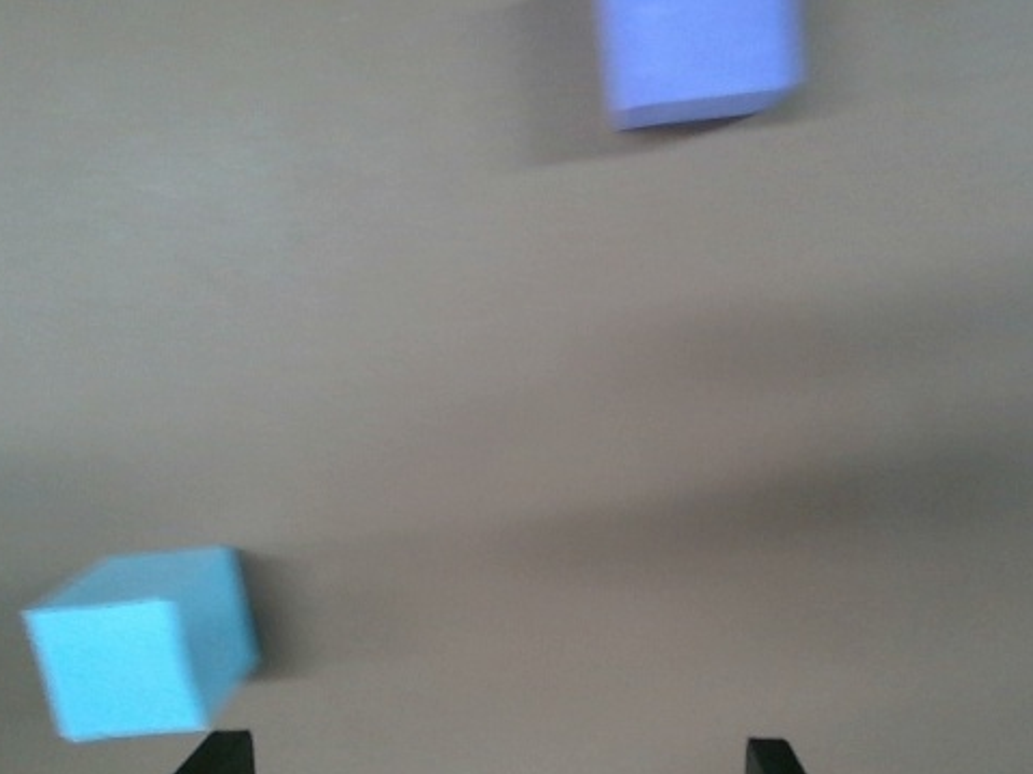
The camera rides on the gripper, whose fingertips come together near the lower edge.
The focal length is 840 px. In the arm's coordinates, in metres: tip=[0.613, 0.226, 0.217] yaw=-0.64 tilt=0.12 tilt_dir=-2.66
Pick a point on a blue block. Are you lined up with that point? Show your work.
Blue block: pixel (141, 645)
Going straight down, the gripper lands at: (557, 474)
Error right in the picture ≈ -0.171 m
Error up in the picture ≈ -0.058 m
Picture right, in the arm's axes = (cos(yaw), sin(yaw)) = (cos(-0.64), sin(-0.64)) = (0.802, -0.597)
Picture up, in the arm's axes = (-sin(yaw), cos(yaw)) = (0.597, 0.802)
Move = error right × picture right + error up × picture up = -0.171 × (0.802, -0.597) + (-0.058) × (0.597, 0.802) = (-0.172, 0.056) m
Target = tip + move = (0.613, 0.226) + (-0.172, 0.056) = (0.441, 0.282) m
Distance to move = √((-0.172)² + 0.056²) = 0.181 m
Lined up (within 0.02 m)? 0.181 ≥ 0.02, so no
